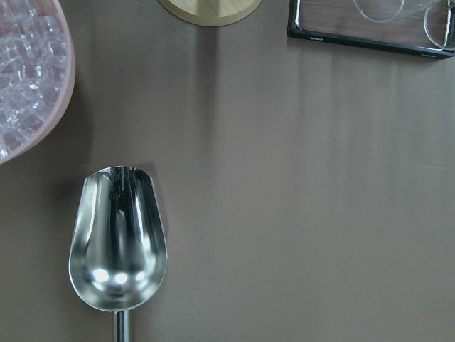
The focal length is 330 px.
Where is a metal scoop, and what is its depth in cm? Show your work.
Location: (117, 253)
Edges: (107, 311), (136, 169)
Span in the image = √((136 − 107)² + (311 − 169)²) = 145 px
Physical span ≈ 14.5 cm
Depth = focal length × physical span ÷ span in the image = 330 × 14.5 ÷ 145 = 33.0 cm
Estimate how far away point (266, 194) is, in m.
0.39
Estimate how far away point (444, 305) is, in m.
0.43
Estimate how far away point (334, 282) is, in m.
0.41
